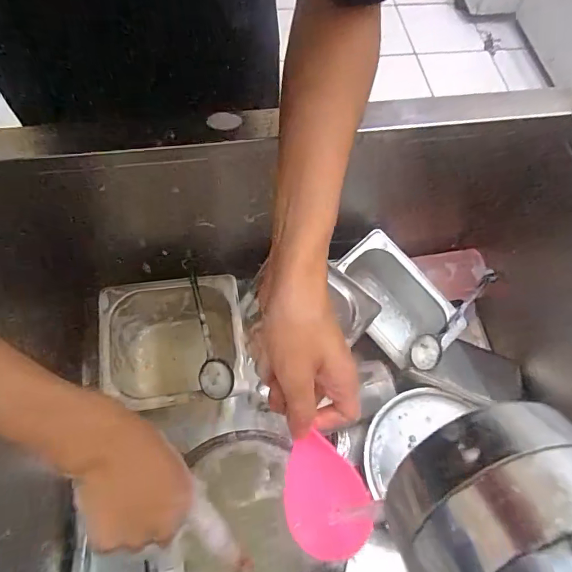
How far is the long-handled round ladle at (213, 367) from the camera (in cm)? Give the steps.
Edges: (191, 256), (209, 398)
Real size ≈ 18.2 cm
Apparent size = √((209 - 191)² + (398 - 256)²) = 143 px
Focal length ≈ 440 px
Distance from the camera = focal length · real size / apparent size = 440 · 18.2 / 143 = 56.0 cm
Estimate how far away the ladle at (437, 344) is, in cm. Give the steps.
Edges: (488, 269), (414, 368)
Real size ≈ 16.8 cm
Apparent size = √((488 - 414)² + (368 - 269)²) = 124 px
Distance from the camera = focal length · real size / apparent size = 440 · 16.8 / 124 = 59.6 cm
